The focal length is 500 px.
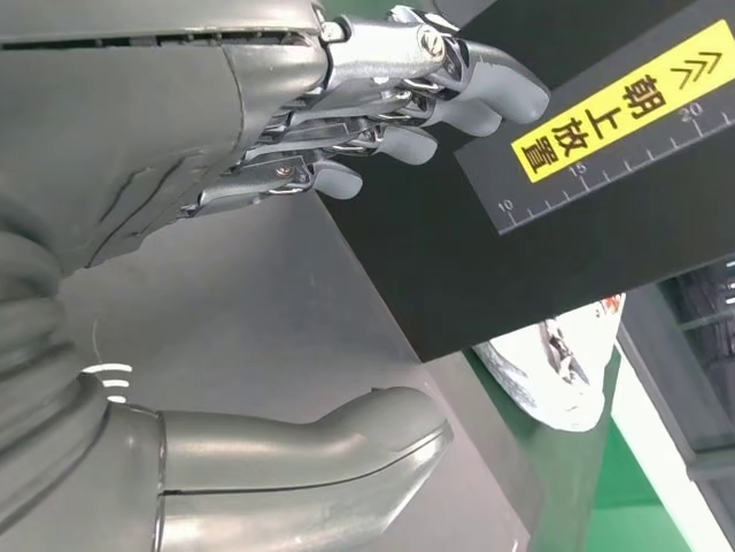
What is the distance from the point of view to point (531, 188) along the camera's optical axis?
24.8 cm

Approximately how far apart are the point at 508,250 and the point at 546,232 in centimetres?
2.4

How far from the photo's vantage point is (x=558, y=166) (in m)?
0.236

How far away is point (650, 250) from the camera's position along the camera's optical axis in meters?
0.227

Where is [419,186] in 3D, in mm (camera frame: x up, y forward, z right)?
(51, 283, 30)

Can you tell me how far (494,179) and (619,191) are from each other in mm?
62

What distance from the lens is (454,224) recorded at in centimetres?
28.0

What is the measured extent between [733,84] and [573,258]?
10.0 centimetres

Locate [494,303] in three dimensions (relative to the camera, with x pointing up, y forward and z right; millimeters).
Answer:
(-16, 285, 74)

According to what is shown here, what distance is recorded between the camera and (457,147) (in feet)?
0.856

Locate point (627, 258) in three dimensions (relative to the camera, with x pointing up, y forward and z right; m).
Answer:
(0.009, 0.234, 0.128)

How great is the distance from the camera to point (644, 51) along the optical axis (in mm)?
199

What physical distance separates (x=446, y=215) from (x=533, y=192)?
52 mm

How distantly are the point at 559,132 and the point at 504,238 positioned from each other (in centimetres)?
6.2

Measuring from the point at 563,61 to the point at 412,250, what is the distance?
132mm

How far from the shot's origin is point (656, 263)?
8.99 inches

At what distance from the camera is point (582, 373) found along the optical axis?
0.418 metres

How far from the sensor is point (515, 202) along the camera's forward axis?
10.06 inches
